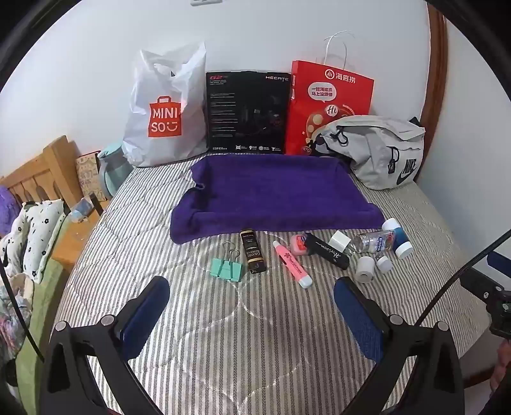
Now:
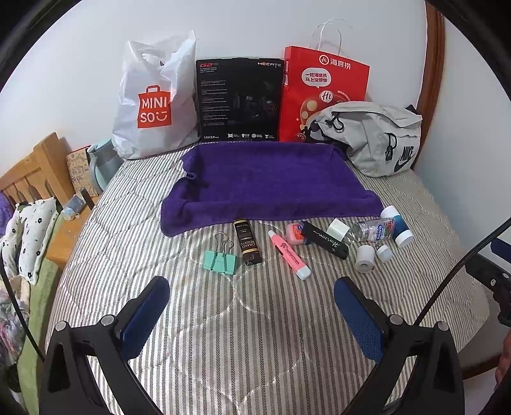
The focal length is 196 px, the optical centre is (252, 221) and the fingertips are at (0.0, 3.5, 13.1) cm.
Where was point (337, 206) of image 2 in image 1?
[339, 218]
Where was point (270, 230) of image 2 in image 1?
[275, 240]
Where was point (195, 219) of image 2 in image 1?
[204, 228]
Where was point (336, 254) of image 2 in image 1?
[337, 265]
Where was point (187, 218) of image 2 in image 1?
[196, 227]
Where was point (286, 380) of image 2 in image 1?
[286, 383]
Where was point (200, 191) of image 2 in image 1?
[209, 201]
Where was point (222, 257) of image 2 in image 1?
[229, 265]
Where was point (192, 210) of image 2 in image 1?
[201, 220]
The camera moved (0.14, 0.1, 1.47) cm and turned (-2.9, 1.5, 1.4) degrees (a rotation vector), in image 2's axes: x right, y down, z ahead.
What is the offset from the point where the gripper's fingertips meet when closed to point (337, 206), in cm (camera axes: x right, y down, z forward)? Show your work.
In image 1: (339, 218)
Lens distortion: small
Corrected for the turn = (339, 218) rotated by (2.9, -1.5, -1.4) degrees = (333, 206)
Disparity in x = 333 - 337 = -4 px, too small to triangulate
Depth by eye: about 30.0 cm
Right of the camera: about 13.9 cm
Down from the camera: about -2.5 cm
From the fingertips = (right, down, depth) - fingertips = (13.9, -2.5, 30.0) - (0.0, 3.5, 13.1) = (13.9, -6.0, 16.9) cm
Is that point where the fingertips would close? no
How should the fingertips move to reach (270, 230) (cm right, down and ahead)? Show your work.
In image 1: (275, 240)
Lens distortion: small
Corrected for the turn = (275, 240) rotated by (2.9, -1.5, -1.4) degrees = (270, 229)
Disparity in y = 229 - 230 = -1 px, too small to triangulate
Depth by eye: about 28.9 cm
Right of the camera = (x - centre x) * depth / focal length = (270 - 252) * 28.9 / 196 = 2.7 cm
Down from the camera = (y - centre y) * depth / focal length = (230 - 221) * 28.9 / 196 = 1.3 cm
From the fingertips = (right, down, depth) - fingertips = (2.7, 1.3, 28.9) - (0.0, 3.5, 13.1) = (2.7, -2.2, 15.8) cm
Is that point where the fingertips would close? no
